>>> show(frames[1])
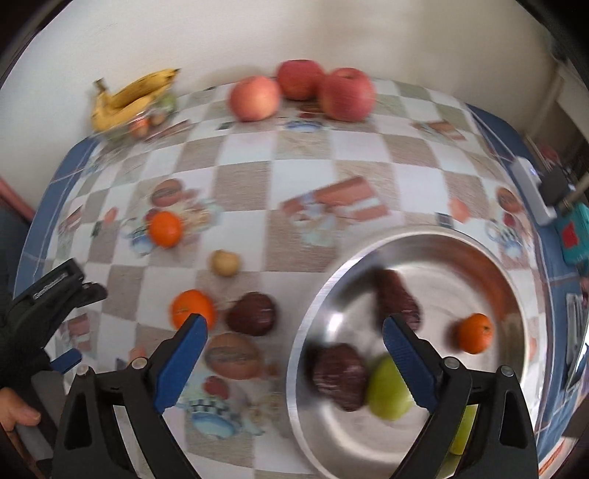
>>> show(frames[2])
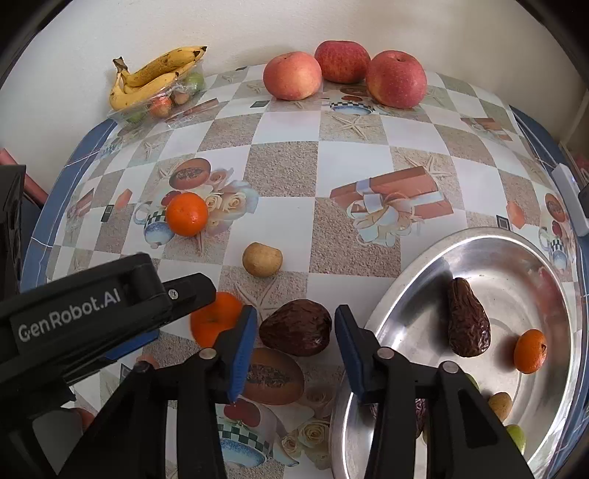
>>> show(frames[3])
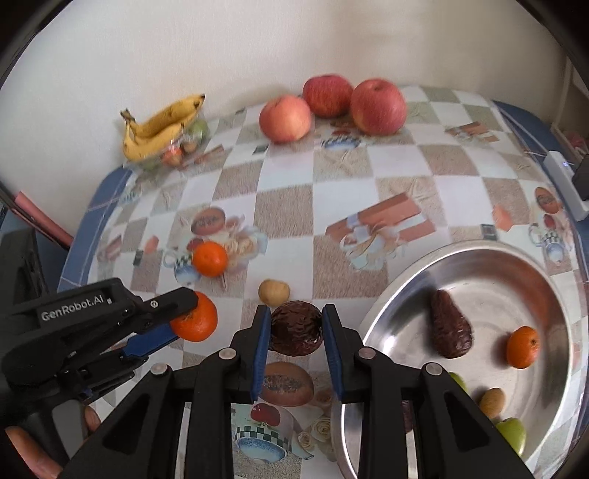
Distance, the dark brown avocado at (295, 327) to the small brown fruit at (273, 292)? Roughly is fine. 7 centimeters
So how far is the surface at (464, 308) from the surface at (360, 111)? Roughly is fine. 25 centimeters
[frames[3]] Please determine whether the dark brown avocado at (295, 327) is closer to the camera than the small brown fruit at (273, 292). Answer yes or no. Yes
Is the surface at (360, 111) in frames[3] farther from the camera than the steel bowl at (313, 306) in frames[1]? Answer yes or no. Yes
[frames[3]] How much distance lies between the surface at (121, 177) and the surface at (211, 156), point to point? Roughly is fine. 38 centimeters
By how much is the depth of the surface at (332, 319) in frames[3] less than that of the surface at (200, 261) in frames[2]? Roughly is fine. 7 centimeters
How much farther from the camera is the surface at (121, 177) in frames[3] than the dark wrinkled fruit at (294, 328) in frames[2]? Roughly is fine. 36 centimeters
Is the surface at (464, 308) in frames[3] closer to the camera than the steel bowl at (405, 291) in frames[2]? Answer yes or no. No
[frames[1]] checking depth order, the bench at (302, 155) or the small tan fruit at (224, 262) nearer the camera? The small tan fruit
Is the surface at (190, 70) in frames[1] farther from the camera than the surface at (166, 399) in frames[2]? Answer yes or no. Yes
